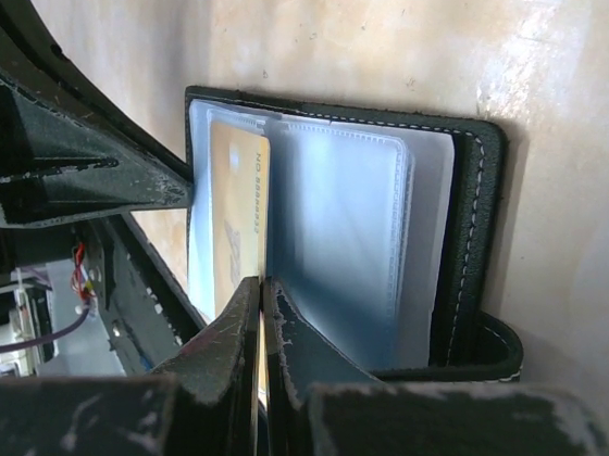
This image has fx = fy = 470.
Let me know the depth of the spot at 584,156. Tell me briefly.
Approximately 86 millimetres.
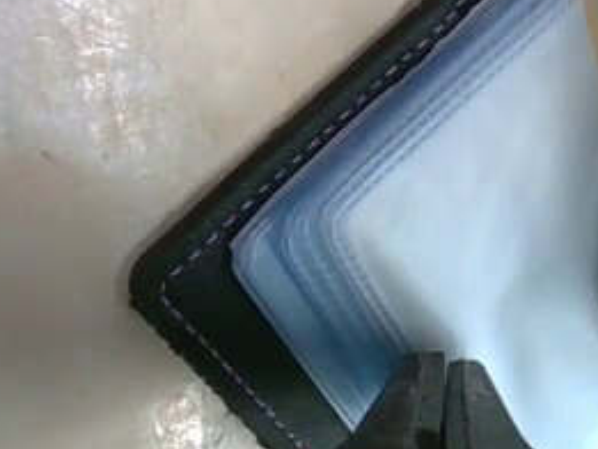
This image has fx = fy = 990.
Let me know the depth of the spot at 147,33. Tell me briefly.
Approximately 115 millimetres.
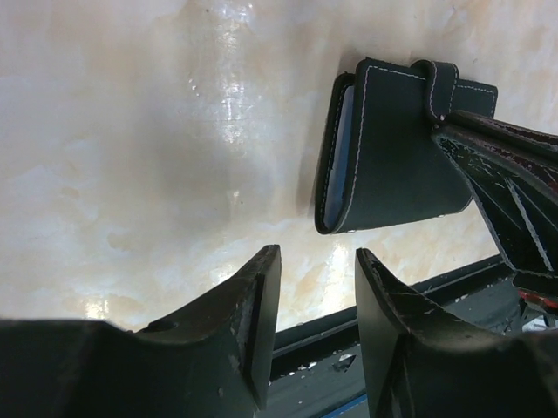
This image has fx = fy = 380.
Let me know the depth of the spot at 491,181. Tell me briefly.
Approximately 159 millimetres.
